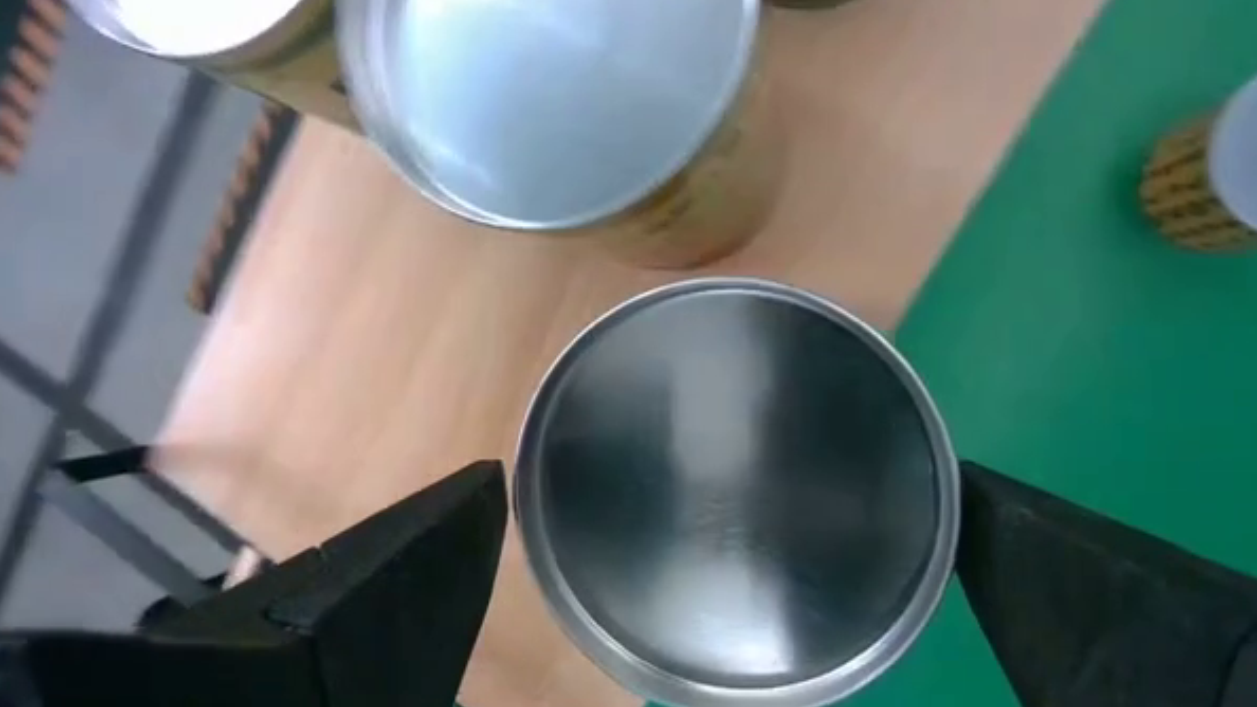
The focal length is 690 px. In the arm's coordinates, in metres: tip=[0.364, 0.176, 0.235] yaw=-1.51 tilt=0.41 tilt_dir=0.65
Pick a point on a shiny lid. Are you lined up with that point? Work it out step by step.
Shiny lid: at (542, 92)
Where the gripper would land: (727, 490)
Error right in the picture ~ -0.026 m
Error up in the picture ~ 0.062 m
Picture right, in the arm's axes = (cos(yaw), sin(yaw)) = (cos(-1.51), sin(-1.51)) = (0.061, -0.998)
Picture up, in the arm's axes = (-sin(yaw), cos(yaw)) = (0.998, 0.061)
Move = error right * picture right + error up * picture up = -0.026 * (0.061, -0.998) + 0.062 * (0.998, 0.061) = (0.060, 0.030) m
Target = tip + move = (0.364, 0.176) + (0.060, 0.030) = (0.424, 0.206) m
Length of the move = sqrt(0.060**2 + 0.030**2) = 0.067 m
Lined up (within 0.02 m)? 0.067 >= 0.02, so no
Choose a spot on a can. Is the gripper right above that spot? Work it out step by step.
Can: at (246, 32)
Where the gripper would land: (727, 490)
Error right in the picture ~ -0.079 m
Error up in the picture ~ 0.076 m
Picture right, in the arm's axes = (cos(yaw), sin(yaw)) = (cos(-1.51), sin(-1.51)) = (0.061, -0.998)
Picture up, in the arm's axes = (-sin(yaw), cos(yaw)) = (0.998, 0.061)
Move = error right * picture right + error up * picture up = -0.079 * (0.061, -0.998) + 0.076 * (0.998, 0.061) = (0.071, 0.083) m
Target = tip + move = (0.364, 0.176) + (0.071, 0.083) = (0.435, 0.259) m
Length of the move = sqrt(0.071**2 + 0.083**2) = 0.109 m
Lined up (within 0.02 m)? 0.109 >= 0.02, so no
